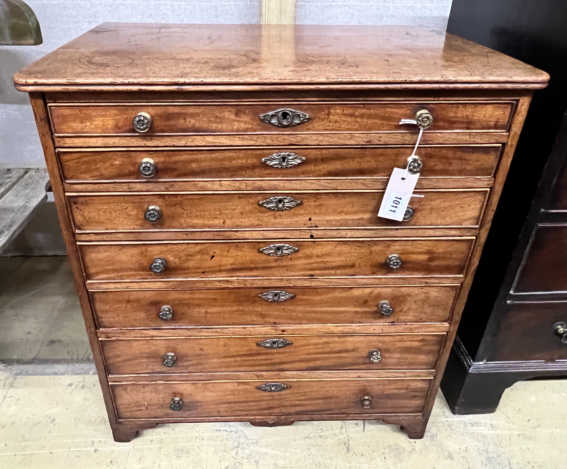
(1) Figure out the length of the wooden chest top.
Solution: ~733 mm
(2) Looking at the white auction tag, how wide is it?
Solution: ~35 mm
(3) Would a ruler show the mahogany chest of drawers near (272, 213) as wider than 500 mm? True or false?
Solution: True
(4) If you measured the white auction tag with a tape, what would you get along its longest side?
Solution: ~73 mm
(5) What's the camera depth reading for the mahogany chest of drawers near (272, 213)?
Solution: ~884 mm
